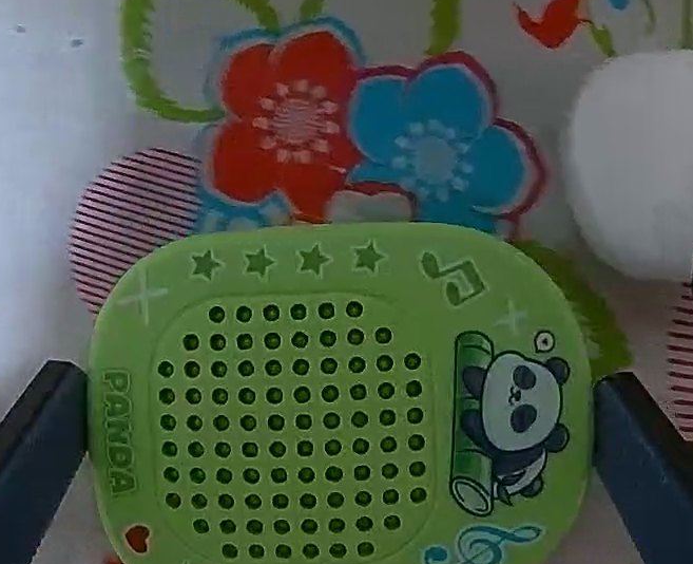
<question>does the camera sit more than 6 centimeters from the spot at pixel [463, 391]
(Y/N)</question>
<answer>Y</answer>
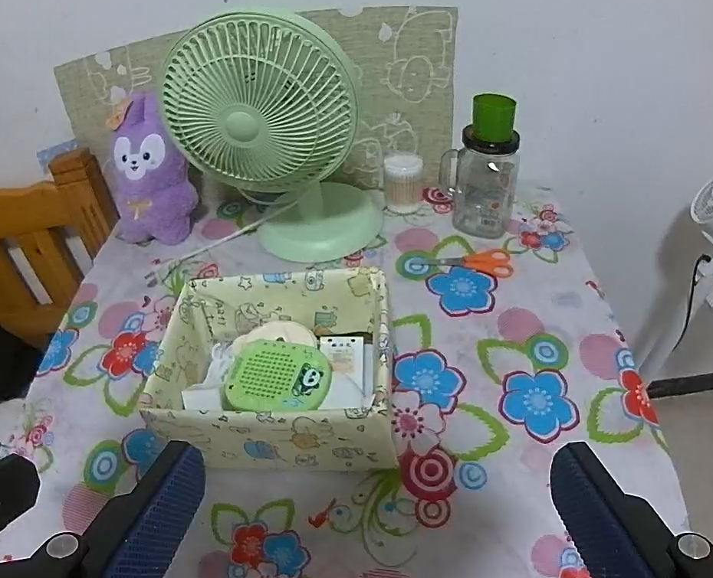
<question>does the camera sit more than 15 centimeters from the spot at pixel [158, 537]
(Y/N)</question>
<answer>N</answer>
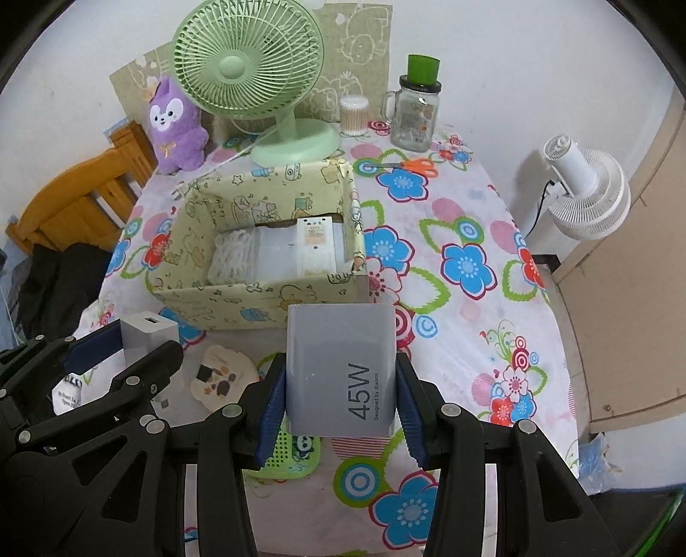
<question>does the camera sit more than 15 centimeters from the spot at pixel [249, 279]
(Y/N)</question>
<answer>Y</answer>
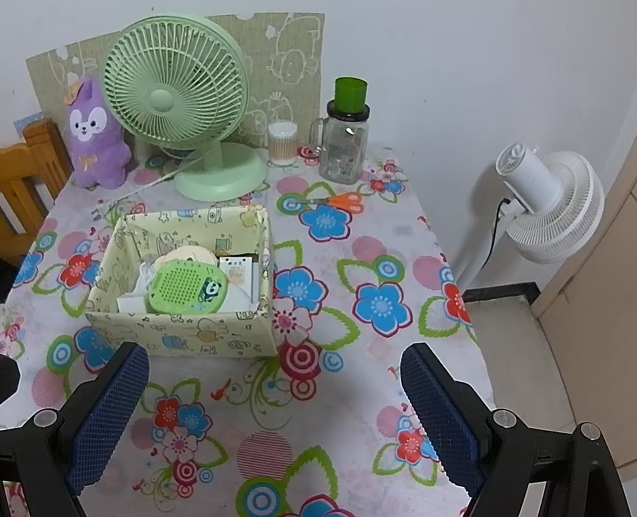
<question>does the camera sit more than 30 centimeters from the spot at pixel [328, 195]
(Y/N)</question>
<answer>Y</answer>
